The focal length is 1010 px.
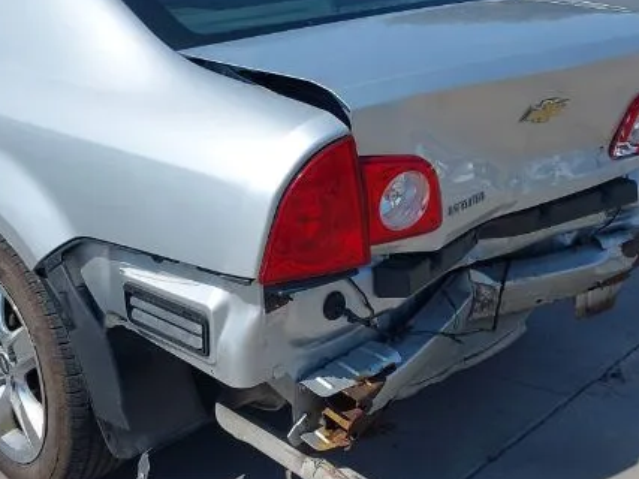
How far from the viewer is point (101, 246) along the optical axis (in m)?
2.40

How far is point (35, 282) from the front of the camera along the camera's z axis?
2.58 metres

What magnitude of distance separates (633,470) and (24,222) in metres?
1.94

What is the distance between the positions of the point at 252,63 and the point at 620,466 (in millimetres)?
1719

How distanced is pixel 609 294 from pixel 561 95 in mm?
721

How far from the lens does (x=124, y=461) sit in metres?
2.92

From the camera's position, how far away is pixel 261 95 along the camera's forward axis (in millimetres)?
2240

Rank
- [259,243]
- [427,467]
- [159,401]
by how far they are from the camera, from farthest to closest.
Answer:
[427,467] > [159,401] > [259,243]

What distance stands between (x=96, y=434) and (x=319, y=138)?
111 centimetres

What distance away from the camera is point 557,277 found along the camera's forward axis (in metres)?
2.72

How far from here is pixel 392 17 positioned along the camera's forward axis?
9.20ft

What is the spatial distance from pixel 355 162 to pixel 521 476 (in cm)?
138

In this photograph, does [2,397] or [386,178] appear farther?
[2,397]

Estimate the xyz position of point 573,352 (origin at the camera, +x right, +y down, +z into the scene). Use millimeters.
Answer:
(922, 411, 3816)

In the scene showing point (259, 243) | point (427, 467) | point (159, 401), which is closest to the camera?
point (259, 243)

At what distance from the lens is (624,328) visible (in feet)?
13.1

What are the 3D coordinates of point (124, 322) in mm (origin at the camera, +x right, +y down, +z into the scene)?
(-468, 200, 2395)

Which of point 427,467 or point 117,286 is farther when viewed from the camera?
point 427,467

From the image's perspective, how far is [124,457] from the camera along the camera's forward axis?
2.58m

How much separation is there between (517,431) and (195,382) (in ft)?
3.98

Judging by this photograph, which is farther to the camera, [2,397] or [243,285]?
[2,397]

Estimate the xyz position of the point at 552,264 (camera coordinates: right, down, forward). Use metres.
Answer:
(0.61, 0.06, 2.74)

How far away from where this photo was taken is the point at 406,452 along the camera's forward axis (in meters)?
3.19
